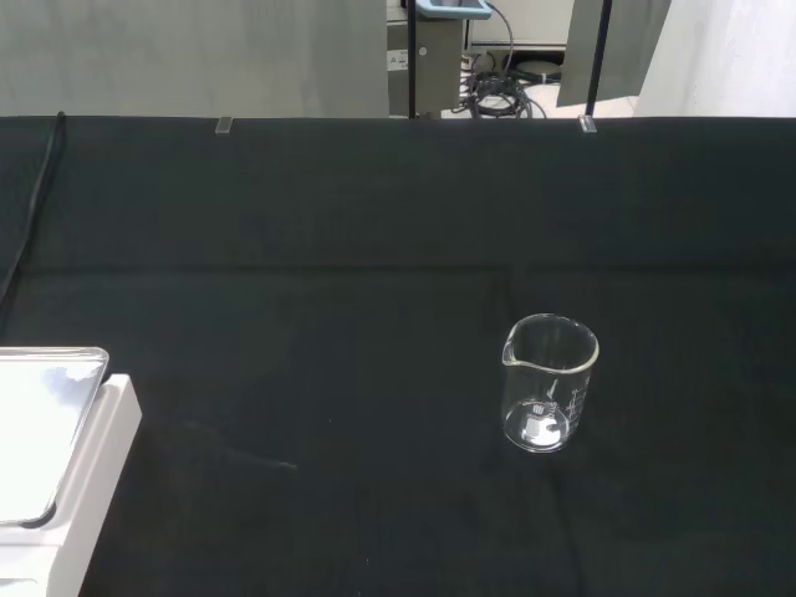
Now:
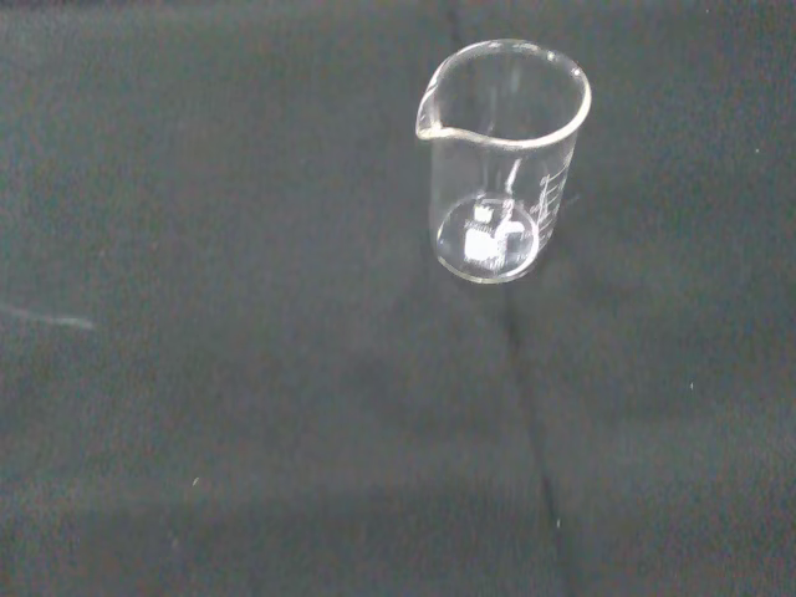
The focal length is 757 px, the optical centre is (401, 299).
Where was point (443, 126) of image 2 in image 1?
[516, 359]
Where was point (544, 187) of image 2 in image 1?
[573, 396]
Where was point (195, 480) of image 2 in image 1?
[366, 560]
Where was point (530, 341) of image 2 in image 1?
[565, 488]
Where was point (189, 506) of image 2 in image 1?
[364, 575]
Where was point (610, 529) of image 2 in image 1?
out of view
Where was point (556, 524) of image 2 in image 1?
out of view
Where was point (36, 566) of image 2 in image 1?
out of view
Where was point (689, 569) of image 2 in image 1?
out of view
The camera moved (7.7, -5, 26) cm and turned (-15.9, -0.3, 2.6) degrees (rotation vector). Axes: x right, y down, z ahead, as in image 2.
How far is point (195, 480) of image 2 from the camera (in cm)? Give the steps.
Match in image 1: (366, 560)
Lens distortion: small
With the camera's turn undone = (366, 560) rotated by (15.9, 0.3, -2.6) degrees = (378, 341)
Disparity in x = 378 - 195 = 183 px
Pixels from centre = 378 - 401 = -23 px
Depth = (focal length * move right - pixels from centre * move ahead) / disparity = (757 * 7.7 - (-23) * 26) / 183 = (5828.9 - (-598)) / 183 = 6426.9 / 183 = 35.1 cm
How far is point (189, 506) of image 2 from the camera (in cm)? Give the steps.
Match in image 1: (364, 575)
Lens distortion: small
With the camera's turn undone = (364, 575) rotated by (15.9, 0.3, -2.6) degrees = (377, 355)
Disparity in x = 377 - 189 = 188 px
Pixels from centre = 377 - 401 = -24 px
Depth = (focal length * move right - pixels from centre * move ahead) / disparity = (757 * 7.7 - (-24) * 26) / 188 = (5828.9 - (-624)) / 188 = 6452.9 / 188 = 34.3 cm
